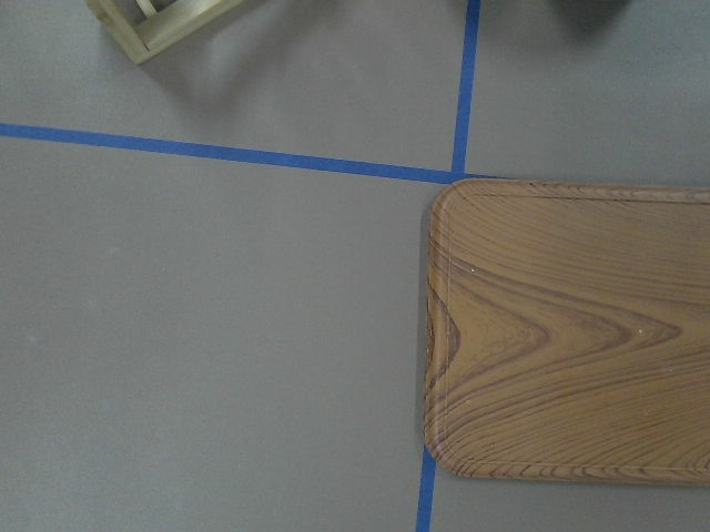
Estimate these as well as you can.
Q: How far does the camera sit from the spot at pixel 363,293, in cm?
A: roughly 38.7 cm
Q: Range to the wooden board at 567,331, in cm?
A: roughly 37.0 cm
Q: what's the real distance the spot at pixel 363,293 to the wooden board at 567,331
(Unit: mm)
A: roughly 150 mm
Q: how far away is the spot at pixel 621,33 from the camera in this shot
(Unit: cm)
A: roughly 40.2 cm
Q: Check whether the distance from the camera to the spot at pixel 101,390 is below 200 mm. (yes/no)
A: no
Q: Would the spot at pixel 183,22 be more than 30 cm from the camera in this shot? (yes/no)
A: yes
